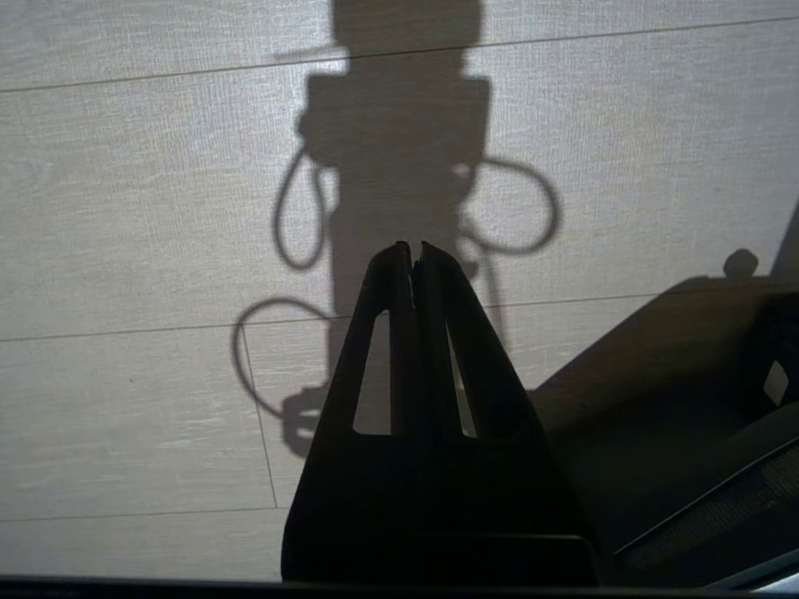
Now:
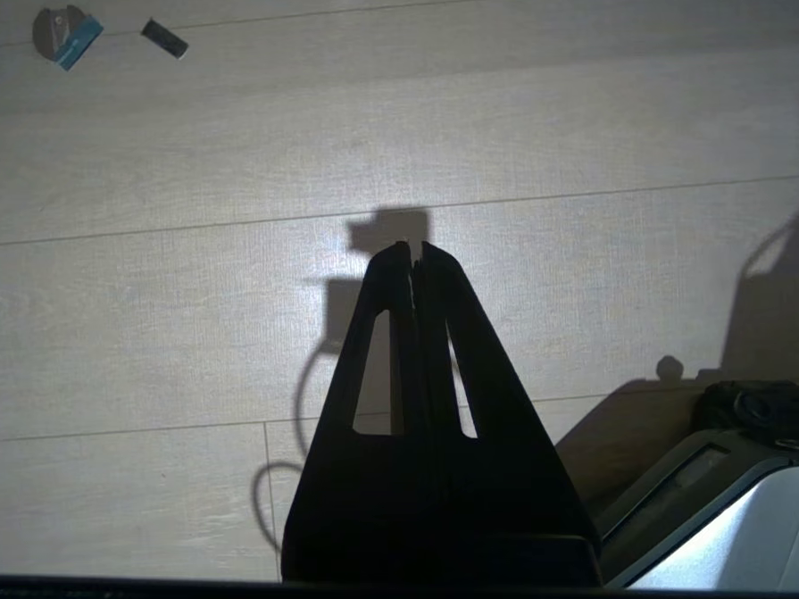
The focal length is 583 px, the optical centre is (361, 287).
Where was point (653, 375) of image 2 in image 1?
[718, 272]
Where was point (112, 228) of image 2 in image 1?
[11, 82]
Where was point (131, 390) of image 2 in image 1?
[77, 290]
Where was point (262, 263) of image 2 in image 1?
[222, 130]
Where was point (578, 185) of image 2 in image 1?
[669, 14]
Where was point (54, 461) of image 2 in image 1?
[2, 366]
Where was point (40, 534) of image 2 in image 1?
[6, 437]
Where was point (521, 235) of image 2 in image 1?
[578, 89]
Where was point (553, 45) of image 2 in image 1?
out of view
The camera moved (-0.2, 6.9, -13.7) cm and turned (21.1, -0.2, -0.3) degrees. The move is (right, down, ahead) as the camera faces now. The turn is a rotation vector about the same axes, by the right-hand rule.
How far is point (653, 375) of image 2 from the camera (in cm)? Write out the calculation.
In image 1: (718, 272)
Lens distortion: small
Without the rotation = (718, 272) rotated by (-21.1, 0.2, 0.3) degrees = (743, 497)
Parallax in y = 497 - 375 = 122 px
Pixels from centre = 497 - 287 = 210 px
Depth = (focal length * move down - pixels from centre * move ahead) / parallax = (583 * 6.9 - 210 * (-13.7)) / 122 = (4022.7 - (-2877)) / 122 = 6899.7 / 122 = 56.6 cm
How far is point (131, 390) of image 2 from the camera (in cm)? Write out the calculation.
In image 1: (77, 290)
Lens distortion: small
Without the rotation = (77, 290) rotated by (-21.1, 0.2, 0.3) degrees = (58, 514)
Parallax in y = 514 - 390 = 124 px
Pixels from centre = 514 - 287 = 227 px
Depth = (focal length * move down - pixels from centre * move ahead) / parallax = (583 * 6.9 - 227 * (-13.7)) / 124 = (4022.7 - (-3109.9)) / 124 = 7132.6 / 124 = 57.5 cm
